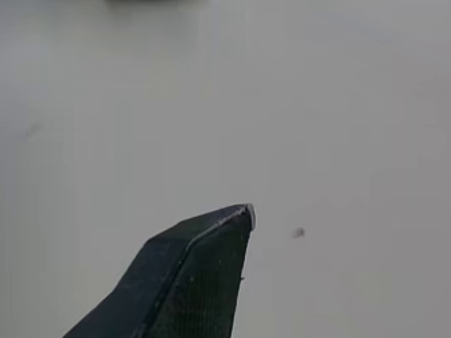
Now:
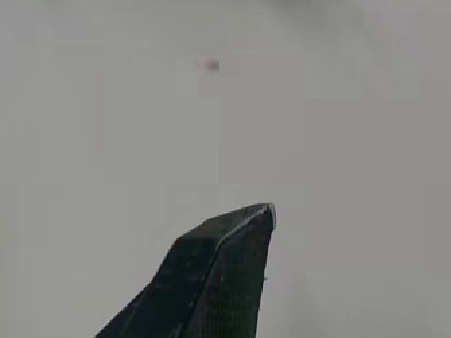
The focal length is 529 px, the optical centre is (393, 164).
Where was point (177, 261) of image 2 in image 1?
on the gripper
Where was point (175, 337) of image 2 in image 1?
on the gripper
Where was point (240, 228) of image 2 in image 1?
on the gripper
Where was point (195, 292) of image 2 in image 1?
on the gripper
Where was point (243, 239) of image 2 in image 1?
on the gripper
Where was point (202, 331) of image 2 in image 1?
on the gripper
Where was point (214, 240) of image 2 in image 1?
on the gripper
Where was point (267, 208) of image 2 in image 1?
on the gripper
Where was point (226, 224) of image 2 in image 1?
on the gripper
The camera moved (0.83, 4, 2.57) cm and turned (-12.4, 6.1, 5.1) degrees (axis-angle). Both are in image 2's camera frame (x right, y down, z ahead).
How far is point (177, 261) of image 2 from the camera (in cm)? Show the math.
Same point in image 1: it moves with the camera, so can't triangulate
Depth by eye ≈ 7.1 cm
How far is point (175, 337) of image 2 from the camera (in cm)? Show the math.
Same point in image 1: it moves with the camera, so can't triangulate
Depth by eye ≈ 6.1 cm
